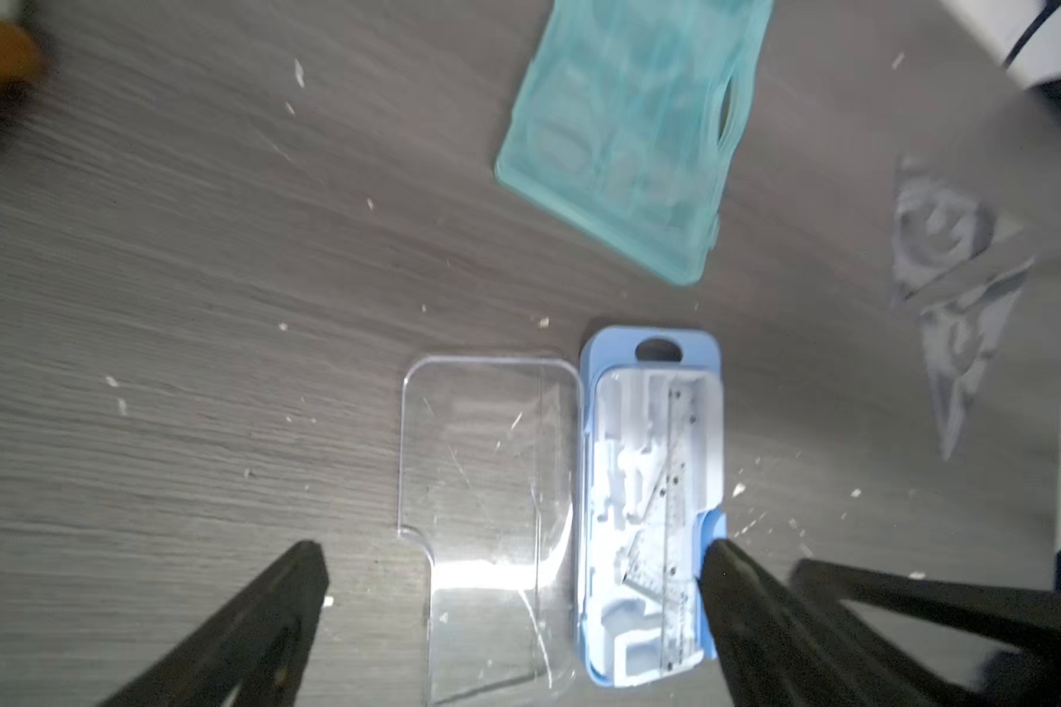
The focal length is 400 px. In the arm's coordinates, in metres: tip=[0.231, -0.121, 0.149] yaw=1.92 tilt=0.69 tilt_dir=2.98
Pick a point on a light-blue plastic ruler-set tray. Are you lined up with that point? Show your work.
Light-blue plastic ruler-set tray: at (603, 348)
Going straight down, the gripper lands at: (410, 472)
Error right in the picture ~ 0.113 m
Error up in the picture ~ 0.065 m
Picture right, in the arm's axes = (cos(yaw), sin(yaw)) = (cos(1.92), sin(1.92)) = (-0.342, 0.940)
Picture up, in the arm's axes = (-sin(yaw), cos(yaw)) = (-0.940, -0.342)
Move = error right * picture right + error up * picture up = 0.113 * (-0.342, 0.940) + 0.065 * (-0.940, -0.342) = (-0.100, 0.084) m
Target = tip + move = (0.231, -0.121) + (-0.100, 0.084) = (0.131, -0.037) m
Length of the move = sqrt((-0.100)**2 + 0.084**2) = 0.131 m
Lined up (within 0.02 m)? 0.131 >= 0.02, so no
